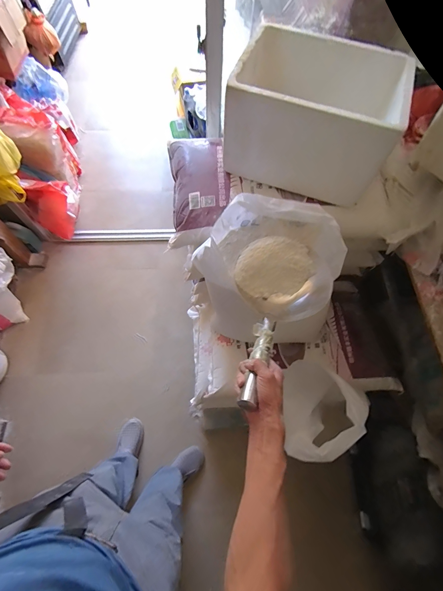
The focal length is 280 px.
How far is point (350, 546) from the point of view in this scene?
1.193 metres

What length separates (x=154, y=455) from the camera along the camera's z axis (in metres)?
1.325

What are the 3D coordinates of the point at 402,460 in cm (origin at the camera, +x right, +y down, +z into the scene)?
(71.1, 64.8, 110.8)

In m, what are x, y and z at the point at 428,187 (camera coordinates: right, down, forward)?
(0.676, -0.352, 0.922)

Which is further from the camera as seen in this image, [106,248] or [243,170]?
[106,248]

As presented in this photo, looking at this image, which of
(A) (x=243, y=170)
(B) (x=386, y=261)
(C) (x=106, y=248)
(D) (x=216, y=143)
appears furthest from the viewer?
(C) (x=106, y=248)

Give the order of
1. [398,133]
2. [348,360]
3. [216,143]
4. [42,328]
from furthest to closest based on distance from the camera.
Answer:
[42,328], [348,360], [216,143], [398,133]

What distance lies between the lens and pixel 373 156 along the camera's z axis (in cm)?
71.9

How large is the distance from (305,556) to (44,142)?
236.7cm

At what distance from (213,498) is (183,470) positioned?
0.168 m

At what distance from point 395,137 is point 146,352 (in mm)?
1372

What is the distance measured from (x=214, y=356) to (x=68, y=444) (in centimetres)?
81.2

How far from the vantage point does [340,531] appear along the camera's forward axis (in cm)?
125.4

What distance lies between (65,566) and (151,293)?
4.557ft

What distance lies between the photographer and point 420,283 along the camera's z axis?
0.889m

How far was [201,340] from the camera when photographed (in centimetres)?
125.1

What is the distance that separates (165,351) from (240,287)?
94.9 centimetres

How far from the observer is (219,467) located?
4.092 ft

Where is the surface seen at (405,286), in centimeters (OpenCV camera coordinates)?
(86.8, -4.1, 133.3)

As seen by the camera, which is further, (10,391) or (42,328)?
(42,328)

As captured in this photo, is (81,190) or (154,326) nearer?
(154,326)

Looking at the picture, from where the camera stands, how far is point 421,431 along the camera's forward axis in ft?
3.582

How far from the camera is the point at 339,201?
878 millimetres
